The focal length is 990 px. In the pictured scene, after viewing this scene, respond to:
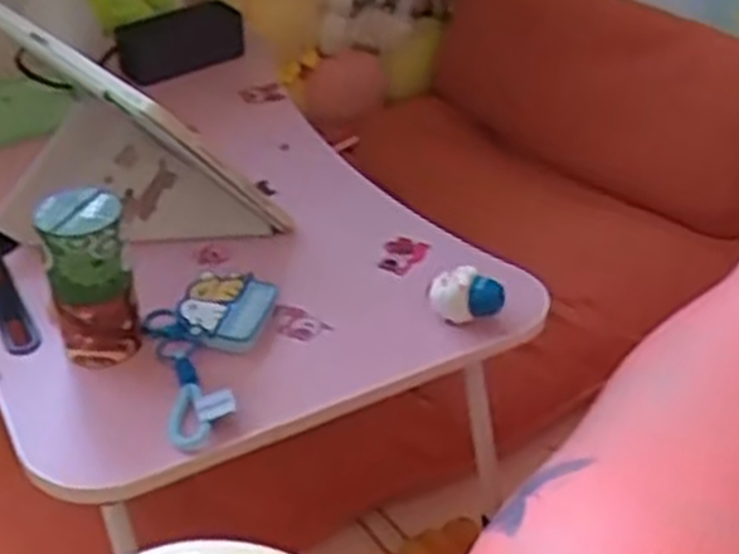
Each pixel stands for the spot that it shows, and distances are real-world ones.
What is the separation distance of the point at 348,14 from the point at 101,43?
366 millimetres

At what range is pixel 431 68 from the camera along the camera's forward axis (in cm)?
130.1

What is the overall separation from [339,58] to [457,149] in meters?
0.20

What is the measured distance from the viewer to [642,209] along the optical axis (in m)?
1.17

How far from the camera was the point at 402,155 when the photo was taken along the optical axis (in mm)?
1251

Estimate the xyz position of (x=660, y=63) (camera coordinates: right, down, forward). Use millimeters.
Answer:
(314, -231, 1066)

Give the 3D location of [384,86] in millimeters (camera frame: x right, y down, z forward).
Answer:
(20, -254, 1312)

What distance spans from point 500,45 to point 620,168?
21.8 cm

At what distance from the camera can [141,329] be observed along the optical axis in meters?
0.70

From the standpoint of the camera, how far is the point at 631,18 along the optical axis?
110.6 centimetres

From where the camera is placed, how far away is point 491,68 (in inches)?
48.36

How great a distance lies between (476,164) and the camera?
1.24m

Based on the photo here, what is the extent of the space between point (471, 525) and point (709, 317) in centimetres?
28.0

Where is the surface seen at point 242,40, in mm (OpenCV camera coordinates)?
(-134, -248, 1035)

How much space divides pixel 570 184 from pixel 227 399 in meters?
0.66

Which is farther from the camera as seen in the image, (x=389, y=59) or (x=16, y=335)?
(x=389, y=59)

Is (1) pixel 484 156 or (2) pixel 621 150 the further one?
(1) pixel 484 156

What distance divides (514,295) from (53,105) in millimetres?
515

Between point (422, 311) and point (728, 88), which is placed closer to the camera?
point (422, 311)

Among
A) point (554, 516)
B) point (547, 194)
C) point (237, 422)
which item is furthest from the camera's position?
point (547, 194)

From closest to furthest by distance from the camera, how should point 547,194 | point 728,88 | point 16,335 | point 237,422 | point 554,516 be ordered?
1. point 554,516
2. point 237,422
3. point 16,335
4. point 728,88
5. point 547,194

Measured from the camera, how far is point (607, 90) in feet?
3.62

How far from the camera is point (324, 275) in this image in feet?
2.48
